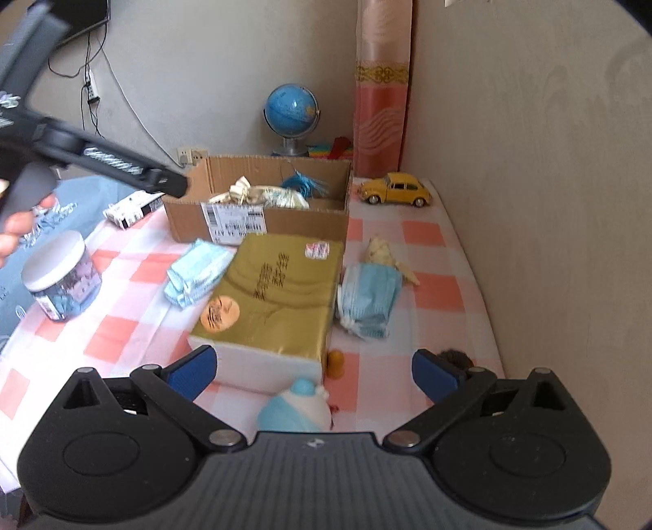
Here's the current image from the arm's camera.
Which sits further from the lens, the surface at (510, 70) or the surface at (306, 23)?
surface at (306, 23)
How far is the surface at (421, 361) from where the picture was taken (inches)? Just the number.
4.5
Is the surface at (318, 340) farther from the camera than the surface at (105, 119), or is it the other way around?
surface at (105, 119)
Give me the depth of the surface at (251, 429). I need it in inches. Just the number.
8.0
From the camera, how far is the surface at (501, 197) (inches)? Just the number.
10.8
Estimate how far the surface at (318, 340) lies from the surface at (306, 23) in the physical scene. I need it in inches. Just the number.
49.2
